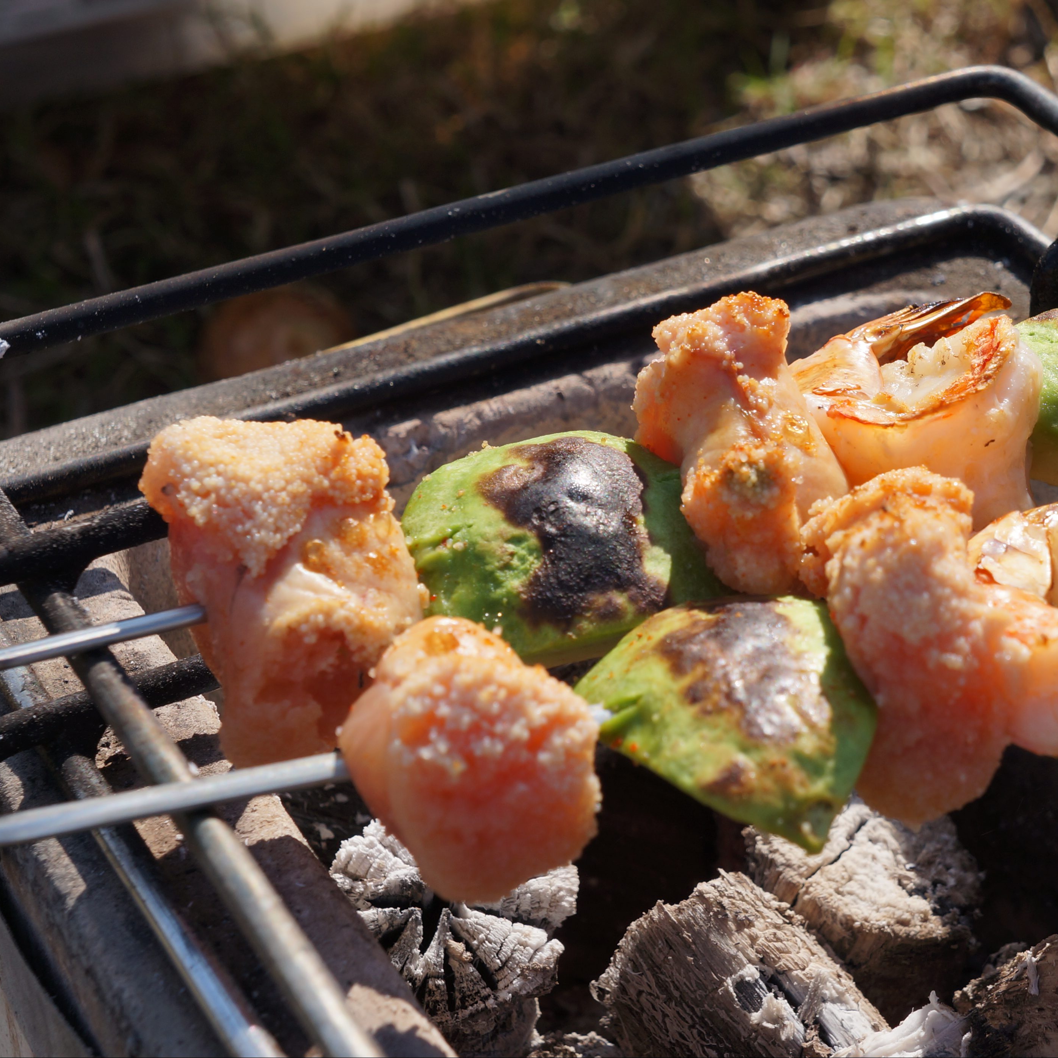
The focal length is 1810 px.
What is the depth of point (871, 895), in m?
0.291
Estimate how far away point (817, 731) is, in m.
0.211
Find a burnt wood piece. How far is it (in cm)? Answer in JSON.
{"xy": [882, 900], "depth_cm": 29.1}
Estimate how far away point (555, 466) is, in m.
0.242
